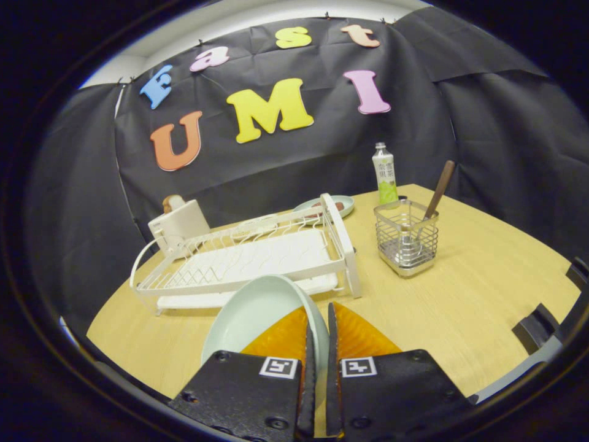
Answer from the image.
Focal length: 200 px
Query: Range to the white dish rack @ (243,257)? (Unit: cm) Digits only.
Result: 44
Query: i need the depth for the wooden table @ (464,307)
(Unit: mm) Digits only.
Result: 152
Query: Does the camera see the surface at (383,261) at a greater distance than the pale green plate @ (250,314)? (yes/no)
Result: Yes
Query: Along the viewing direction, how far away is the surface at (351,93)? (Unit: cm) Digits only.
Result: 66
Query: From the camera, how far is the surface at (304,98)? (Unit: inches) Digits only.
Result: 27
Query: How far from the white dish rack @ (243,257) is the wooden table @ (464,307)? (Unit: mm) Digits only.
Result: 437
